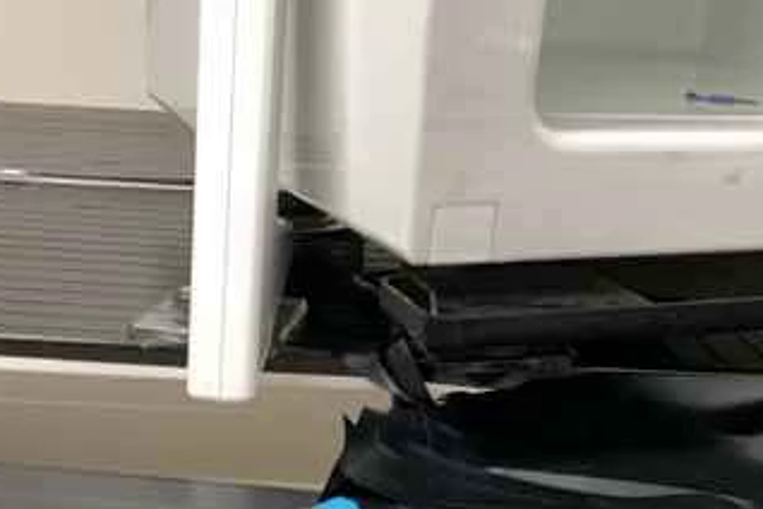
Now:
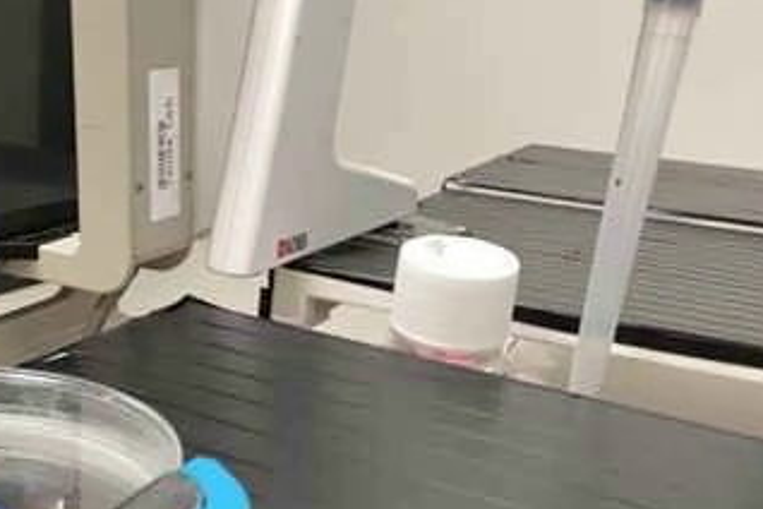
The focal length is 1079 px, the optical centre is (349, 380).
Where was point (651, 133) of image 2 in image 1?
out of view
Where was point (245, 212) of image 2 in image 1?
out of view
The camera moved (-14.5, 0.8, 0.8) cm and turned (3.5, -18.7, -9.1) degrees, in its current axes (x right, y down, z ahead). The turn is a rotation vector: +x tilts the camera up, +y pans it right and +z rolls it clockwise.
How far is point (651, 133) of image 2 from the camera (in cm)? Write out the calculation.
Match in image 1: out of view, so can't triangulate
Estimated depth ≈ 33.1 cm
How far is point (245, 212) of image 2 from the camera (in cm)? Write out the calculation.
Match in image 1: out of view, so can't triangulate
Estimated depth ≈ 40.2 cm
